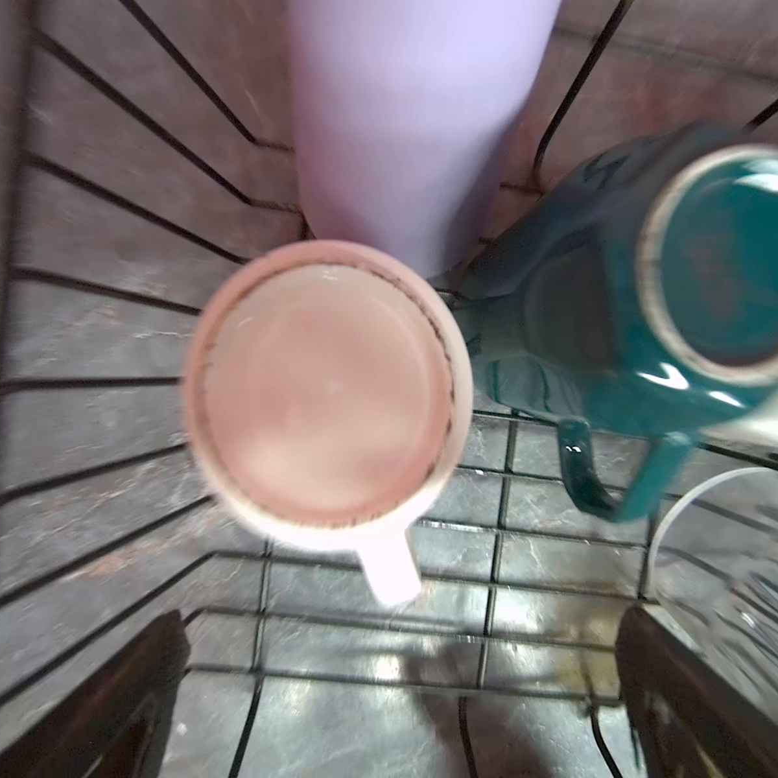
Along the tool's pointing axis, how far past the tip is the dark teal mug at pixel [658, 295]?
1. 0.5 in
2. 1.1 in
2
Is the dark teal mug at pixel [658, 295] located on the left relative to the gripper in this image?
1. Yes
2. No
2
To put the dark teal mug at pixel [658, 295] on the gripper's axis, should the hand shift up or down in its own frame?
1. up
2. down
1
